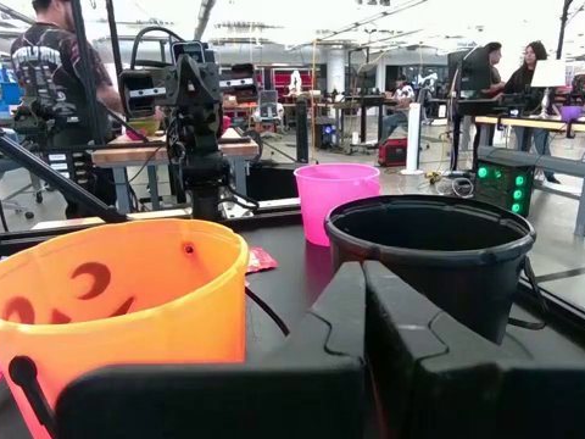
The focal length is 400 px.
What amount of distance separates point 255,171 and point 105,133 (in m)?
0.878

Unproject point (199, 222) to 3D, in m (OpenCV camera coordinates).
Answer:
(-0.082, 0.003, 0.360)

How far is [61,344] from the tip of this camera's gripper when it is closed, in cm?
16.9

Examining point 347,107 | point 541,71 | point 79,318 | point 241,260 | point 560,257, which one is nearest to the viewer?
point 241,260

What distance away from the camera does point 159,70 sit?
22.89 inches

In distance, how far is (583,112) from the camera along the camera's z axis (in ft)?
9.403

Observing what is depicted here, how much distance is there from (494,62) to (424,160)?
5.971ft

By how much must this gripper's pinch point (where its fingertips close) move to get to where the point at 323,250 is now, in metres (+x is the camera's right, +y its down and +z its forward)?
(0.033, 0.032, 0.539)

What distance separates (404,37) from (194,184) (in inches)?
205.90

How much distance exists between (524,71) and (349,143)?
2.502m

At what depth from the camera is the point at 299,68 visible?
527.7cm

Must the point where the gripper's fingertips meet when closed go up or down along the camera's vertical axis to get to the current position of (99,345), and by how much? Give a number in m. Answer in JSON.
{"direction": "down", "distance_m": 0.046}

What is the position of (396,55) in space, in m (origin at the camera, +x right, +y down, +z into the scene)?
(1.394, -2.188, 5.204)

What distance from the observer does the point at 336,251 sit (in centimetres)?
32.6

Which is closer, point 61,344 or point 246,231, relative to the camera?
point 61,344

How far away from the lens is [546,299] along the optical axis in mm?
435

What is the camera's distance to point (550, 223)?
3179 millimetres

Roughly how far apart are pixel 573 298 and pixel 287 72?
429.1cm

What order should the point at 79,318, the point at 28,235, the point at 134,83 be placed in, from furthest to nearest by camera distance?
the point at 28,235 > the point at 134,83 > the point at 79,318

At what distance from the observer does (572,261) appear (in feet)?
8.169

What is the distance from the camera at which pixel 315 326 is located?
6.9cm

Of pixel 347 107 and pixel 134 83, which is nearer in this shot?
pixel 134 83

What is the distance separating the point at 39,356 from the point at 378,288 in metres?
0.198

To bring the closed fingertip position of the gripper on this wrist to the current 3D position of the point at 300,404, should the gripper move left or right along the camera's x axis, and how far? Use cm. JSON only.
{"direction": "left", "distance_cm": 1.7}

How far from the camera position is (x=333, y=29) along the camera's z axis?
5141mm

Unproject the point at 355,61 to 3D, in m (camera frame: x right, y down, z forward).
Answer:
(0.852, -2.128, 5.301)

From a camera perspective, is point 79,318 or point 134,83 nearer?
point 79,318
